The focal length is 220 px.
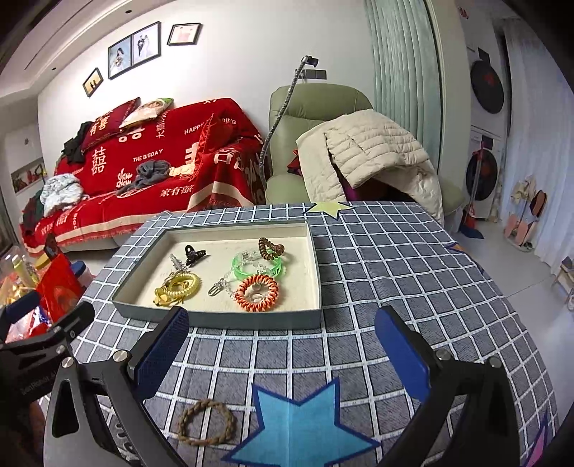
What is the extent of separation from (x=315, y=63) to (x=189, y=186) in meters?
0.879

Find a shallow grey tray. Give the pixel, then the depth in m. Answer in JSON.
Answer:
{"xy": [222, 317], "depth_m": 0.233}

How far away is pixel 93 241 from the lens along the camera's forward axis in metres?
1.210

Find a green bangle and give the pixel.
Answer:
(237, 266)

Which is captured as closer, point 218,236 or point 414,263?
point 414,263

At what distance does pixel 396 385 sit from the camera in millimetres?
167

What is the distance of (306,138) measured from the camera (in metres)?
0.879

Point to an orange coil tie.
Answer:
(257, 293)

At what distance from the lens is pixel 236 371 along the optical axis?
0.202 meters

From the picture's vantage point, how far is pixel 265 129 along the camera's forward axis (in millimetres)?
1623

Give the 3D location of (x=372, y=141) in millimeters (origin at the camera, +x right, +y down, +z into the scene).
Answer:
(316, -356, 652)

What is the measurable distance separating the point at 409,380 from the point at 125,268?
0.469 m

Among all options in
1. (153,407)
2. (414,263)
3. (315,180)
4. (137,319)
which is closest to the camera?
(153,407)

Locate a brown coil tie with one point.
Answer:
[271,248]

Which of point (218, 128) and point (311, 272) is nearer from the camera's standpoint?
point (311, 272)

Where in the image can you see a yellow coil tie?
(180, 283)

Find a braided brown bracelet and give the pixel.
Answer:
(206, 422)

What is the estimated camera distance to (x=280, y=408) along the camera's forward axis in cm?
16.5

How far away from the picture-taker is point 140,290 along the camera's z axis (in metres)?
0.306

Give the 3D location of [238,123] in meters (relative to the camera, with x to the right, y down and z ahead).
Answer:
(-0.318, -0.904, 1.440)

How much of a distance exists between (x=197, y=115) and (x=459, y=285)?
1797 millimetres

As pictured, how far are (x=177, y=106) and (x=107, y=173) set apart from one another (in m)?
0.871

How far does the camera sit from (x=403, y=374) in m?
0.068
